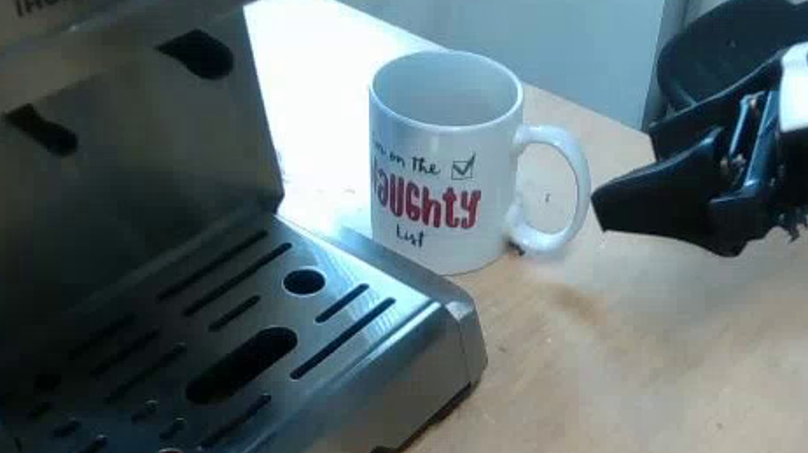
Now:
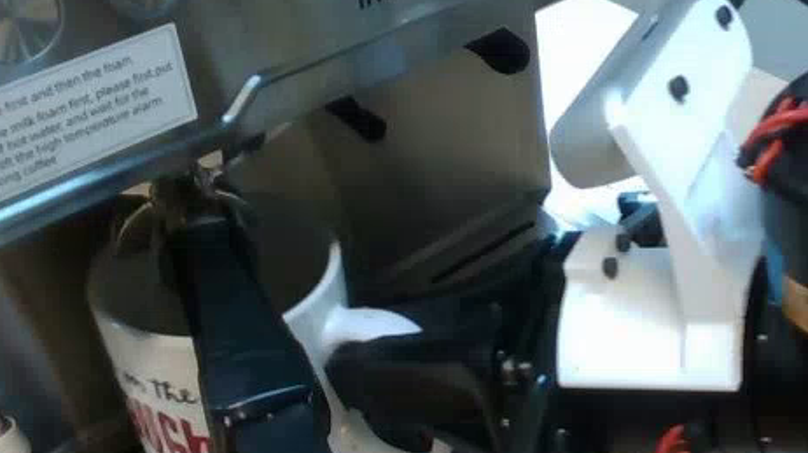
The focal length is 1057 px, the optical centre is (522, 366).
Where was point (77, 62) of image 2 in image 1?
out of view
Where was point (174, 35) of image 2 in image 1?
out of view
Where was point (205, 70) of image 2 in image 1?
out of view
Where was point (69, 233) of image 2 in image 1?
out of view
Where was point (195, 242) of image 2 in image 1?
out of view
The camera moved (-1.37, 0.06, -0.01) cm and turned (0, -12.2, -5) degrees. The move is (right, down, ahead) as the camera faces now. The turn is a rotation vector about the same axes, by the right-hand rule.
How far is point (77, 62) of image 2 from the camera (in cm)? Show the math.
Same point in image 1: out of view, so can't triangulate
Depth by eye: about 22.5 cm
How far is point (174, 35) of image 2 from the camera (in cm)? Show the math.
Same point in image 1: out of view, so can't triangulate
Depth by eye: about 23.8 cm
